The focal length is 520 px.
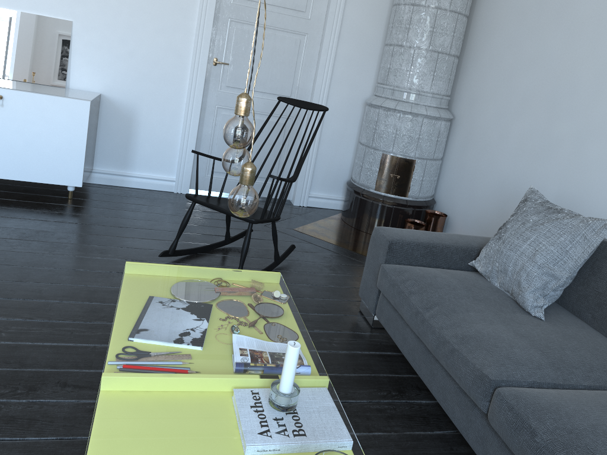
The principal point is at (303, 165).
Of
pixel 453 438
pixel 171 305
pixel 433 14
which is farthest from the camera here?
pixel 171 305

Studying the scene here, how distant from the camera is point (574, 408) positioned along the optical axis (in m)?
1.55

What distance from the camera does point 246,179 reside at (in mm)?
1208

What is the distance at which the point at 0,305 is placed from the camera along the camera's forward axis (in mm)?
2246

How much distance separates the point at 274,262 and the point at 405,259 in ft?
2.95

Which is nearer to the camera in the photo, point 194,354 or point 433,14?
point 433,14

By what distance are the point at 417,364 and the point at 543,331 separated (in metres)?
0.51

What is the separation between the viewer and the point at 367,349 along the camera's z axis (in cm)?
243

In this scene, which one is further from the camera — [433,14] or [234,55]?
[234,55]

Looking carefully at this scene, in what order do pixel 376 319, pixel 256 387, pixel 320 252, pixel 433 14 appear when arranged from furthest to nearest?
pixel 256 387, pixel 433 14, pixel 320 252, pixel 376 319

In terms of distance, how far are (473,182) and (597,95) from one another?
1.20 meters

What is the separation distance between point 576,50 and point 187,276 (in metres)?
8.21

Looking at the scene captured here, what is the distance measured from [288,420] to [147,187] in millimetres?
7784

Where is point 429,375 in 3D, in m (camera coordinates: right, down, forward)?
(0.50, 0.83, 2.06)

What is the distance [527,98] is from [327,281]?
5.85 feet

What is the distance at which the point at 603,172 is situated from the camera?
2.79m

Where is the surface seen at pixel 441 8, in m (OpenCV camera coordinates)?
(1.04, -1.18, 3.92)

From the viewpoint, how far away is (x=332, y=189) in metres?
4.75

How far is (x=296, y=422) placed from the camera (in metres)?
10.3

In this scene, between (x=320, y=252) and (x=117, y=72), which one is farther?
(x=117, y=72)

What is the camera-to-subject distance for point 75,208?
3.57 m

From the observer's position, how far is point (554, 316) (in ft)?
7.30

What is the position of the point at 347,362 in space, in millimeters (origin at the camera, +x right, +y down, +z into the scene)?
(191, 868, 2293)
